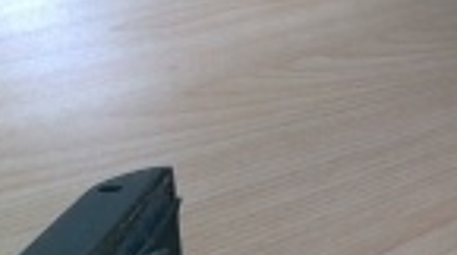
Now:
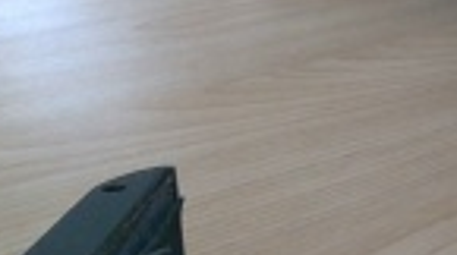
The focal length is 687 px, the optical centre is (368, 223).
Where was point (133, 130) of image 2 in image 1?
[108, 138]
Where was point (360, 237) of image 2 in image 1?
[347, 249]
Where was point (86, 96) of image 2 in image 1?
[59, 102]
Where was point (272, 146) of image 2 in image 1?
[255, 152]
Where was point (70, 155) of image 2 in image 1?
[41, 167]
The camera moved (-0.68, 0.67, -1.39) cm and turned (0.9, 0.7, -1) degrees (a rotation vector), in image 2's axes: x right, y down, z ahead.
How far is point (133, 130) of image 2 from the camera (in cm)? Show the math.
Same point in image 1: (108, 138)
Lens distortion: small
Corrected for the turn = (108, 138) rotated by (-0.9, -0.7, 1) degrees = (100, 144)
Parallax in x = 100 − 133 = -33 px
Pixels from centre = 100 − 368 = -268 px
Depth = (focal length × move right − pixels from centre × move ahead) ÷ parallax = (687 × (-0.68) − (-268) × (-1.39)) ÷ (-33) = (-467.16 − 372.52) ÷ (-33) = -839.68 ÷ (-33) = 25.4 cm
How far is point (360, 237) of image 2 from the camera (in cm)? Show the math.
Same point in image 1: (347, 249)
Lens distortion: small
Corrected for the turn = (347, 249) rotated by (-0.9, -0.7, 1) degrees = (338, 259)
Parallax in x = 338 − 360 = -22 px
Pixels from centre = 338 − 368 = -30 px
Depth = (focal length × move right − pixels from centre × move ahead) ÷ parallax = (687 × (-0.68) − (-30) × (-1.39)) ÷ (-22) = (-467.16 − 41.7) ÷ (-22) = -508.86 ÷ (-22) = 23.1 cm
